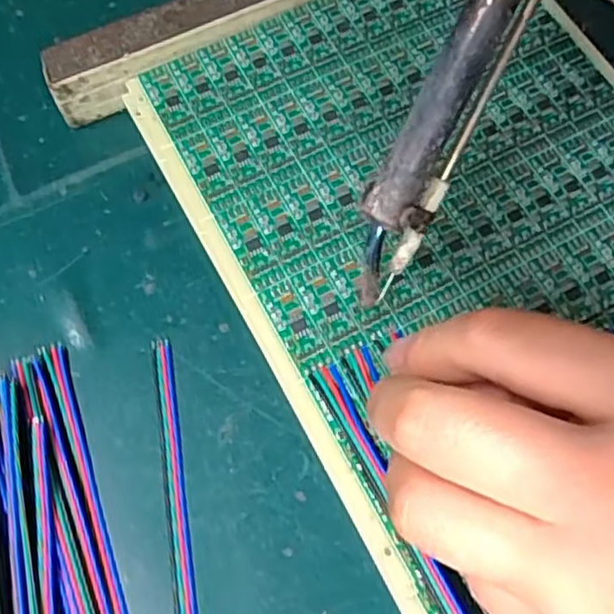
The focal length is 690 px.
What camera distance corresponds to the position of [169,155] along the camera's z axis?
244 millimetres

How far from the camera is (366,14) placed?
26.4 centimetres

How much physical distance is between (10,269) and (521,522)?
18.8 centimetres

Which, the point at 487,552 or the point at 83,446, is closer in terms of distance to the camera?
the point at 487,552

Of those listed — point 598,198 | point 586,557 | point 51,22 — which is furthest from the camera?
point 51,22

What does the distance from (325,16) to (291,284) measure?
11.2 cm

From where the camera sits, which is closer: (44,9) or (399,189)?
(399,189)

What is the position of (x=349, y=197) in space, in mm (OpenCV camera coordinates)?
(15, -38, 238)

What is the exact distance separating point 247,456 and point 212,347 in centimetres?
3.8

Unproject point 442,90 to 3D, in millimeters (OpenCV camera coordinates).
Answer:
(36, -58, 182)

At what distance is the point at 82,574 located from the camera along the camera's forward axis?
0.21 meters

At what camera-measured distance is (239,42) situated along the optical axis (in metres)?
0.26

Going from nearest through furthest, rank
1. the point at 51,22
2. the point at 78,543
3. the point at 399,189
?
the point at 399,189
the point at 78,543
the point at 51,22

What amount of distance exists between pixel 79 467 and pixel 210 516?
0.145ft

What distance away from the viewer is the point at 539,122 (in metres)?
0.25

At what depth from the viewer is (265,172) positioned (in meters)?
0.24

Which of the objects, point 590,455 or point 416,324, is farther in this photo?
point 416,324

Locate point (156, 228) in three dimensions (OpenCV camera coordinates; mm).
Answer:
(-55, -29, 251)

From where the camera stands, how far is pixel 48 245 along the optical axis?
0.25 m

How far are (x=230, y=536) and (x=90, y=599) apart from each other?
0.04 metres

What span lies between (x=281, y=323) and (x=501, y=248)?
0.258ft

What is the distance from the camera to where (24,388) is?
0.727 ft

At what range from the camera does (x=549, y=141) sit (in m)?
0.25
